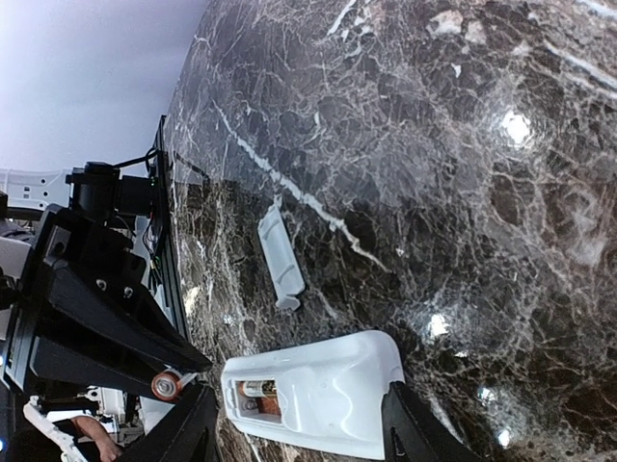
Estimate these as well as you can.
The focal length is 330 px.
farther of point column 451, row 199 and point column 341, row 235 = point column 341, row 235
range point column 56, row 312 to point column 341, row 235 = 14 cm
farther from lens, point column 582, row 147 or point column 332, row 27 = point column 332, row 27
farther from lens, point column 549, row 312 or point column 56, row 312 = point column 56, row 312
point column 582, row 193 distance from viewpoint = 6 cm
